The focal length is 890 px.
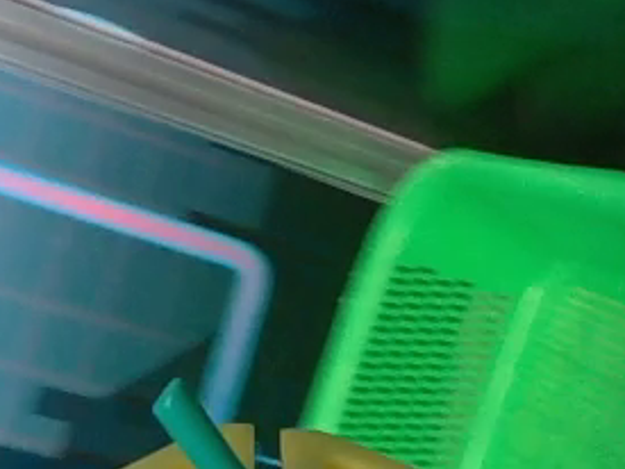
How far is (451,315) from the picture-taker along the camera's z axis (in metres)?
0.520

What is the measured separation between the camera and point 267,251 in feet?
1.778

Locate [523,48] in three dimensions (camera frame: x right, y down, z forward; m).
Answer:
(0.082, -0.073, 0.348)

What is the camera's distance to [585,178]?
1.176 feet

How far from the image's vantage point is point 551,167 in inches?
15.05

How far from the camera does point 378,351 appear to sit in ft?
1.692

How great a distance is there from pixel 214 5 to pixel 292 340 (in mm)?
230

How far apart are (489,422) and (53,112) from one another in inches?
11.94

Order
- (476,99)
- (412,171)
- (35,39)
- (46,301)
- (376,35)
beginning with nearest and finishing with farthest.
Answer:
(376,35) → (476,99) → (35,39) → (46,301) → (412,171)

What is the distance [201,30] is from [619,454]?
0.283 m

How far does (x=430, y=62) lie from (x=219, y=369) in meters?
0.235

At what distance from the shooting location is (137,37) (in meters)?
0.471

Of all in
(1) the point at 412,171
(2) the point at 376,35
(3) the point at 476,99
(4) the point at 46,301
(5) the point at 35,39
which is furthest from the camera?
(1) the point at 412,171

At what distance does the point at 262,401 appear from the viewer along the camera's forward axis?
1.785 ft

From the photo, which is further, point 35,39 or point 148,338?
point 148,338

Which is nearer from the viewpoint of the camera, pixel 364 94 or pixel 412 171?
pixel 364 94

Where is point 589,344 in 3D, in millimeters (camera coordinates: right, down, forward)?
(142, 56, 471)

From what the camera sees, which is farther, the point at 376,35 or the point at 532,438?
the point at 532,438

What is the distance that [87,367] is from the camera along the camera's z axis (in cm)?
50.5

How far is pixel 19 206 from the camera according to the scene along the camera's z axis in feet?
1.602

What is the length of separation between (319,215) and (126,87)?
14.4cm

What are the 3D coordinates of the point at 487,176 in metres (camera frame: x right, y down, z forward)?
(0.083, -0.028, 0.431)

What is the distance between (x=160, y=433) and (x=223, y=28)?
24.0 centimetres
